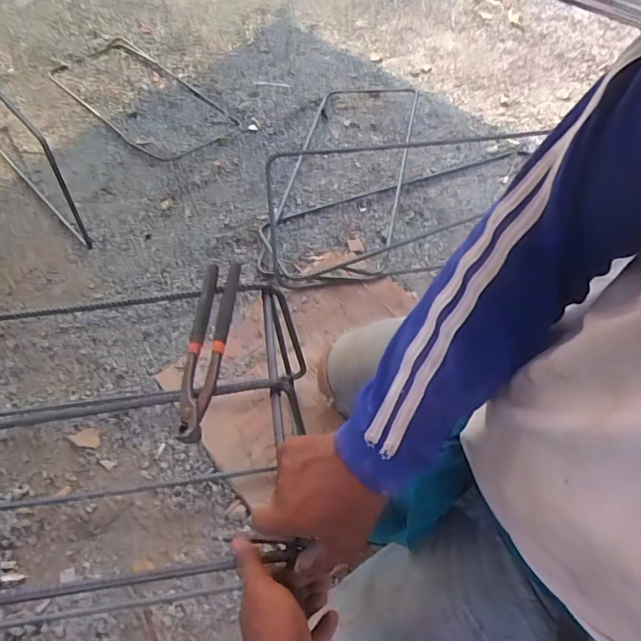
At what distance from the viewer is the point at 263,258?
1.009 m

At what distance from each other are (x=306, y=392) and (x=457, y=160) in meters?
0.755

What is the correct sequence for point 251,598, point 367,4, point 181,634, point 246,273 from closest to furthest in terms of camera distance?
point 251,598 → point 181,634 → point 246,273 → point 367,4

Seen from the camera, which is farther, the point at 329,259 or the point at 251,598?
the point at 329,259

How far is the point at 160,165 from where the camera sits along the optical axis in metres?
1.177

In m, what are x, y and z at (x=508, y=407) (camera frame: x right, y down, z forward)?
(0.136, 0.063, 0.347)

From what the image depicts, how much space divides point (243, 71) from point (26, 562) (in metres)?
1.335

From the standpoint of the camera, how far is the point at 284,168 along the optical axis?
3.903 ft

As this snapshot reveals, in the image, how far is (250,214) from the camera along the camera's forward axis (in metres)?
1.099

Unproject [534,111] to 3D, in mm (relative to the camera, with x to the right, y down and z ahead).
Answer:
(603, -591, 1361)

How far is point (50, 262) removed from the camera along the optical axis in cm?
102.3

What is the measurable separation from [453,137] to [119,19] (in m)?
1.132

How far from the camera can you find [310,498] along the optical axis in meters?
0.384

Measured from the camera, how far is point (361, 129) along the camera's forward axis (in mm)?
1320

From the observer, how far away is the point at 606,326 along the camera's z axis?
23.5 cm

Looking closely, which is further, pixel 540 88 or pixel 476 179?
pixel 540 88

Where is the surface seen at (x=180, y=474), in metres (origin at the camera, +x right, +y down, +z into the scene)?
(-0.224, 0.247, 0.771)

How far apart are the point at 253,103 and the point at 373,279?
2.350 feet

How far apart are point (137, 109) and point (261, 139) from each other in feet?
1.178

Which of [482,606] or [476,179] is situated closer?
[482,606]

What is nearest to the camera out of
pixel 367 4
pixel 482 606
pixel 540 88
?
pixel 482 606

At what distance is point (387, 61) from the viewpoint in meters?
1.518

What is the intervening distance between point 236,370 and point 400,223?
1.663 feet
